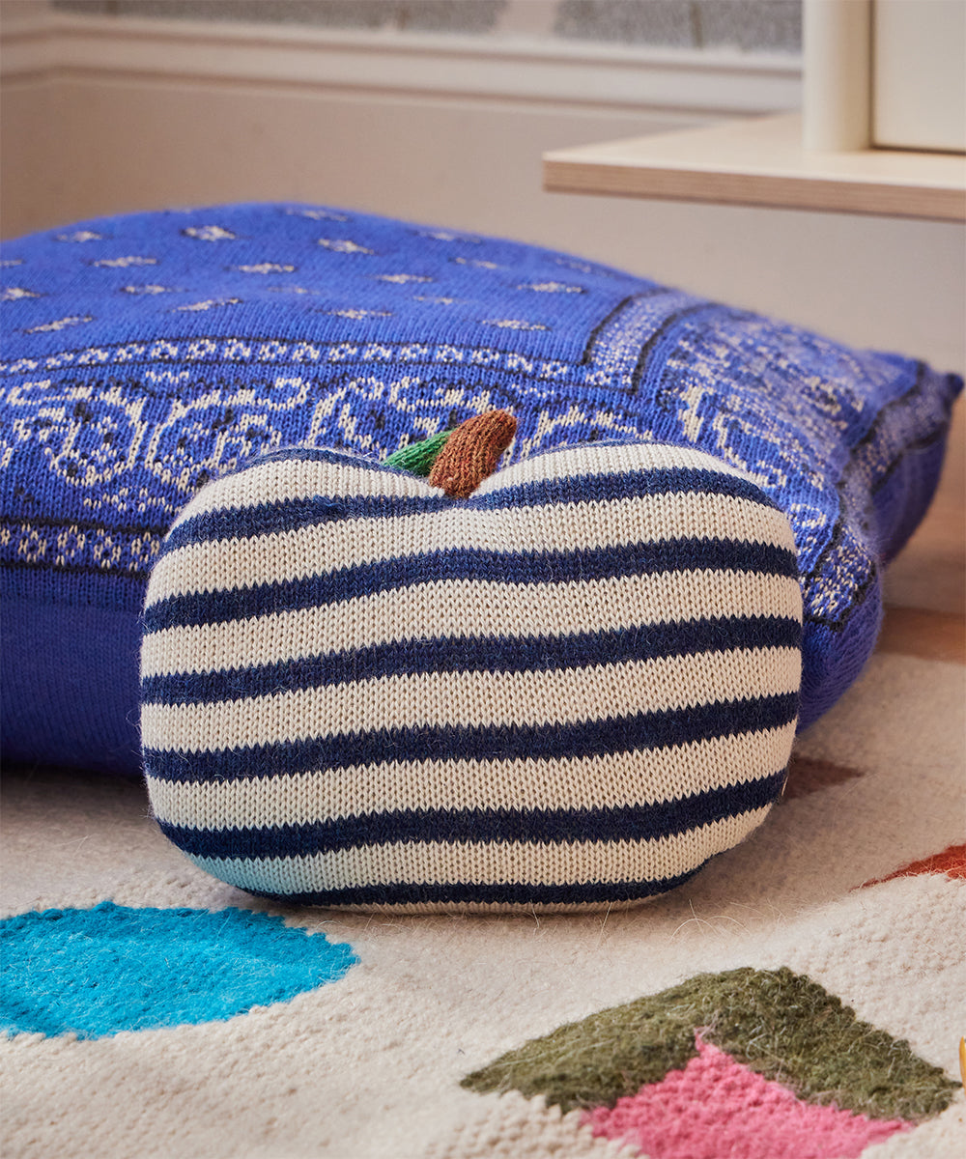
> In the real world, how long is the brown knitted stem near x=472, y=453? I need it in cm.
~4.7 centimeters
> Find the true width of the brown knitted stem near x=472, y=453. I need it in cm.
~2.6 centimeters
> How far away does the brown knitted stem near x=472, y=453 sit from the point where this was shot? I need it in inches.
~37.7 inches
